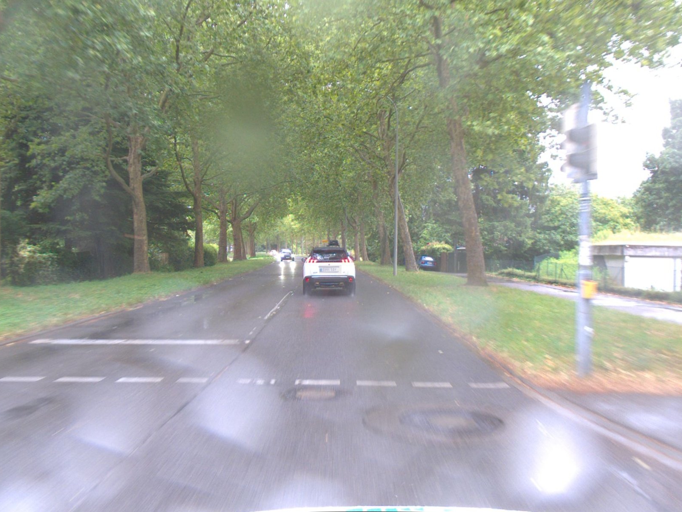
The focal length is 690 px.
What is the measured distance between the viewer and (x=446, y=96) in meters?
21.6

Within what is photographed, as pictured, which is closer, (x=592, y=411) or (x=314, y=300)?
(x=592, y=411)

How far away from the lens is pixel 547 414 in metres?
6.59

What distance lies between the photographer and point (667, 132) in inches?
2409

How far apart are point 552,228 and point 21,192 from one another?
36504mm

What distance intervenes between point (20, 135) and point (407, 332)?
1168 inches

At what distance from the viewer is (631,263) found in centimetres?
3687

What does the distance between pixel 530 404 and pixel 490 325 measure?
17.3ft

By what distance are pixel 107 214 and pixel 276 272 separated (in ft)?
81.0

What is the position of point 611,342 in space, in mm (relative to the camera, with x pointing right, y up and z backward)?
(3636, -1116, -9162)

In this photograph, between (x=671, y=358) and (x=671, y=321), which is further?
(x=671, y=321)

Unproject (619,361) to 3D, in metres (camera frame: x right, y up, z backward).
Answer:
(3.40, -1.23, -8.31)

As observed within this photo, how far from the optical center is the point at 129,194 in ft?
132

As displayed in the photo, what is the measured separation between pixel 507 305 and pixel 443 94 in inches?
297

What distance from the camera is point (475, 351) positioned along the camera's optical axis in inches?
407

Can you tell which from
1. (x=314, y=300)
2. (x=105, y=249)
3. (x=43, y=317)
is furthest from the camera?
(x=105, y=249)

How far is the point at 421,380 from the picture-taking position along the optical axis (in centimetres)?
808

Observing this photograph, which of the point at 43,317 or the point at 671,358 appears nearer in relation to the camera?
the point at 671,358

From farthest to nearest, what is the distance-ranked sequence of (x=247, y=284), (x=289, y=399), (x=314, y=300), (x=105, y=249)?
(x=105, y=249) > (x=247, y=284) > (x=314, y=300) > (x=289, y=399)

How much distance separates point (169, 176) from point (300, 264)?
37.2 m

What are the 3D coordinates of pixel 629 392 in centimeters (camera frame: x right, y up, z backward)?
(314, -141, -739)

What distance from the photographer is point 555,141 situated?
2359cm

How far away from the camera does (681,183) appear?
65.2 meters
